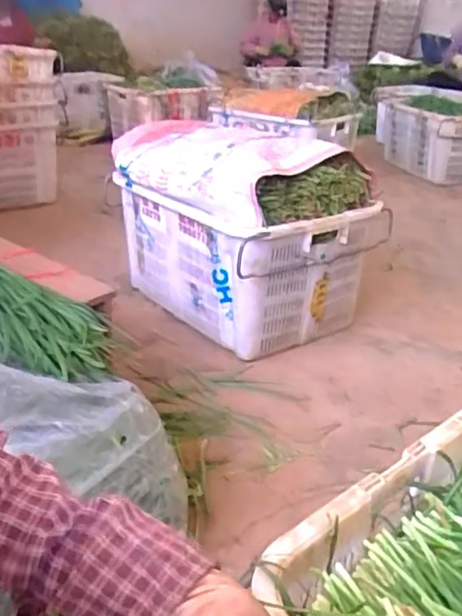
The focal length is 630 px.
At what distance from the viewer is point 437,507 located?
62.4cm

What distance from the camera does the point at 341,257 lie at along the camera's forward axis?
158.0 centimetres

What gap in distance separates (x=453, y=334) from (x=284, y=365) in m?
0.609

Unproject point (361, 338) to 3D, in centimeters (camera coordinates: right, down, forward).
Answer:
(35.7, 8.3, 172.0)

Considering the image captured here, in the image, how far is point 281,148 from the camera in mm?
1496

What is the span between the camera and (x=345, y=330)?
173.8cm

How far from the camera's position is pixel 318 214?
1580mm

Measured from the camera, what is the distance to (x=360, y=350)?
1645 mm

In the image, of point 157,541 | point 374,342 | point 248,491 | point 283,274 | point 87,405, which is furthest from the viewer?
point 374,342

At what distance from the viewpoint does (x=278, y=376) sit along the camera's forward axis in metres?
1.549

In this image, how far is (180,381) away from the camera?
1520mm

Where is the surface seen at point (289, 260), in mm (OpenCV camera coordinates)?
(136, -111, 1467)

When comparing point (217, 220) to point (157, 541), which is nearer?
point (157, 541)

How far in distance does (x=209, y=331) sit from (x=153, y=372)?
0.224 m

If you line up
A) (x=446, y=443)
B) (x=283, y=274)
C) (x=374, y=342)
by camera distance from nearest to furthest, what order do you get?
(x=446, y=443) < (x=283, y=274) < (x=374, y=342)

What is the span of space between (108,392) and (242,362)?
2.096 ft

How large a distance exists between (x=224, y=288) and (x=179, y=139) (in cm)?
45.8

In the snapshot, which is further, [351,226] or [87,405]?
[351,226]

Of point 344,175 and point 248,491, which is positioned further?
point 344,175

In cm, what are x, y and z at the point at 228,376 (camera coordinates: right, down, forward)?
(-0.6, 16.9, 155.3)

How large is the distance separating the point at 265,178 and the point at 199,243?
0.253 meters

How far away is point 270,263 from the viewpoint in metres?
1.446

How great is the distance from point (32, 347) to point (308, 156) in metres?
0.782
